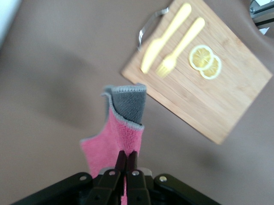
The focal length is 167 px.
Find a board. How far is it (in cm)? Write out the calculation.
Pixel: (214, 85)
Endpoints: (169, 109), (229, 29)
Apparent size = √((229 − 169)² + (109 − 29)²) = 100 px
Actual size ≈ 24.0 cm
Depth = focal length × actual size ÷ apparent size = 167 × 24.0 ÷ 100 = 40.1 cm
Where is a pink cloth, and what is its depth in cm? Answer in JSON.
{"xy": [112, 143], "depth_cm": 17.7}
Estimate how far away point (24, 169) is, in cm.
37.3
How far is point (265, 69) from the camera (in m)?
0.440
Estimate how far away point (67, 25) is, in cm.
33.2
